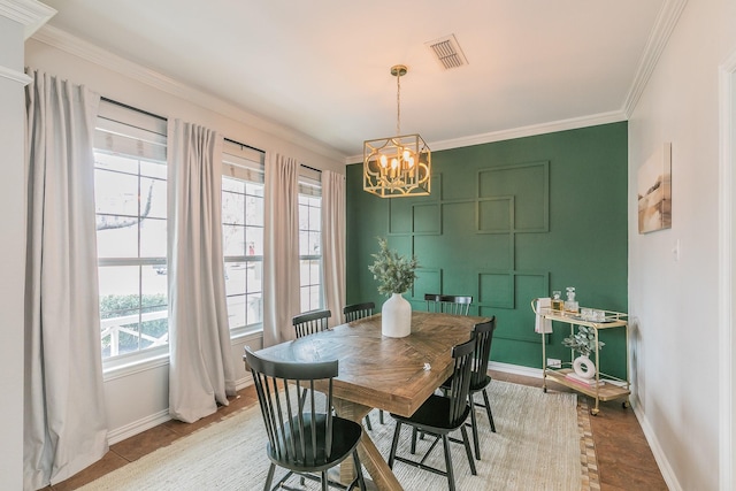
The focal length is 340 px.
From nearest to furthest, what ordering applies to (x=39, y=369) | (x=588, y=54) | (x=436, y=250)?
1. (x=39, y=369)
2. (x=588, y=54)
3. (x=436, y=250)

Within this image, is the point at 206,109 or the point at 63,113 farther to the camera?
the point at 206,109

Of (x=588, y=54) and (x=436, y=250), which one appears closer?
(x=588, y=54)

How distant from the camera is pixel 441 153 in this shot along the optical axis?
445 centimetres

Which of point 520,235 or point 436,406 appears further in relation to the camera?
point 520,235

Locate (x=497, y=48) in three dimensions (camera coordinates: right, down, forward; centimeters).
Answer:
(90, -137, 236)

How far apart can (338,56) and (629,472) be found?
341cm

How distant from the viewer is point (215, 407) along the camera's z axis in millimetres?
2982

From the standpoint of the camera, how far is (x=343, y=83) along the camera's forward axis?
2.86 meters

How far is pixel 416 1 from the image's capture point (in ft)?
6.26

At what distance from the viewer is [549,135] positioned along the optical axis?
12.5 feet

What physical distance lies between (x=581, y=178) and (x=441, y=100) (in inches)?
70.4

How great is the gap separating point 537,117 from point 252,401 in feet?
13.3

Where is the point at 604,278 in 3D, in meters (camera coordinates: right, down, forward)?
(2.46, 0.35, 3.53)

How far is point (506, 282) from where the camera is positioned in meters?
4.01

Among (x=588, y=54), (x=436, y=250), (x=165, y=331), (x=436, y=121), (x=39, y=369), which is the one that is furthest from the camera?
(x=436, y=250)

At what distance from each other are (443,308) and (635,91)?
9.13 ft

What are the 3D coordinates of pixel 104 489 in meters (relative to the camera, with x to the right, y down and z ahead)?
(-1.56, 1.45, 2.01)

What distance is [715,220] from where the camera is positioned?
149 centimetres

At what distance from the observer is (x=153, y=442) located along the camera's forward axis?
2.50 metres

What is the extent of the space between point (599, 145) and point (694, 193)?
213 cm

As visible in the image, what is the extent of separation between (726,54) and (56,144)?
3574mm

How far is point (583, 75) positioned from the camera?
2.73 metres
